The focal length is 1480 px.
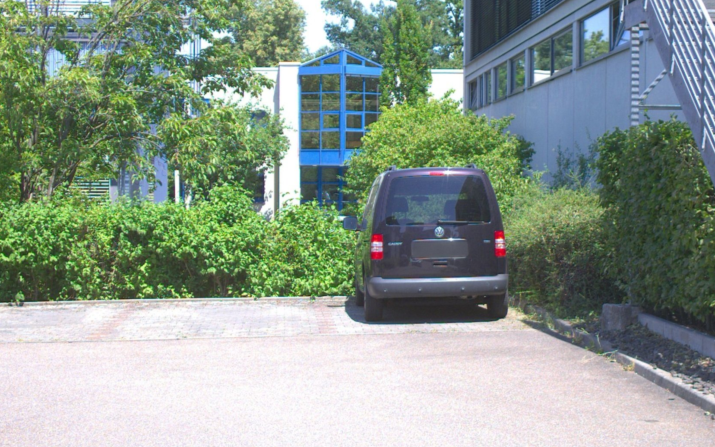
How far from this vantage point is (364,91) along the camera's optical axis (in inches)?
2721

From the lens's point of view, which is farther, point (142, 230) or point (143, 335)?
point (142, 230)

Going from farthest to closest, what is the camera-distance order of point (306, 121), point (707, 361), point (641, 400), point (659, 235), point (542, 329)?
1. point (306, 121)
2. point (542, 329)
3. point (659, 235)
4. point (707, 361)
5. point (641, 400)

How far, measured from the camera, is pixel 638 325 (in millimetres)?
14832

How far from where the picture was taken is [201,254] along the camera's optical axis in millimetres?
21314

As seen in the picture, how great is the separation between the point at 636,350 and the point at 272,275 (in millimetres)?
8709

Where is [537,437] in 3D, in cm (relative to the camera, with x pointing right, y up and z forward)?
(119, -141, 979)

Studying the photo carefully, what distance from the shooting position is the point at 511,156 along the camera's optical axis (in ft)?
92.5

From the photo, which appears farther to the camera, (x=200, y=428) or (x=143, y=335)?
(x=143, y=335)

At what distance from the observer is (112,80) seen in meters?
22.1

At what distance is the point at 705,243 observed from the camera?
1244 cm

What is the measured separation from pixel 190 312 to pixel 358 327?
127 inches

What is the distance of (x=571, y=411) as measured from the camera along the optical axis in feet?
35.7

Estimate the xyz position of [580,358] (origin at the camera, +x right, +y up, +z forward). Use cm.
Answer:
(212, -127, 1400)

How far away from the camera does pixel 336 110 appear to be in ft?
227

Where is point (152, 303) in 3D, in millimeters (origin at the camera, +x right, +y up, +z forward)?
(-2920, -1139, 21085)

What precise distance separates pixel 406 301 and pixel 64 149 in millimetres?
8374

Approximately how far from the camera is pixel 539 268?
1951 cm

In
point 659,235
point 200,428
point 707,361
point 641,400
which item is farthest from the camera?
point 659,235

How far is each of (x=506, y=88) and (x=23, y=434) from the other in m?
31.4

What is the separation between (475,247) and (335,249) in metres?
4.75

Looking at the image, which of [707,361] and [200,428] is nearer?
[200,428]

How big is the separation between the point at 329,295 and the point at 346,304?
0.60 metres
